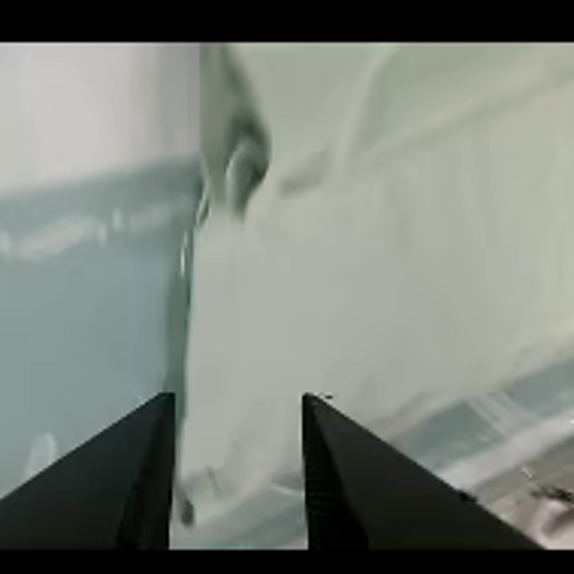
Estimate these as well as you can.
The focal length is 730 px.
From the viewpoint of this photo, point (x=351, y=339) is 332 mm away.
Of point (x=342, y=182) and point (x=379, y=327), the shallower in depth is point (x=342, y=182).
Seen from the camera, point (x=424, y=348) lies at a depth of 370 mm.
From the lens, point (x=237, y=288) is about 274 mm away.
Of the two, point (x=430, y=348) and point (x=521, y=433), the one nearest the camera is point (x=430, y=348).
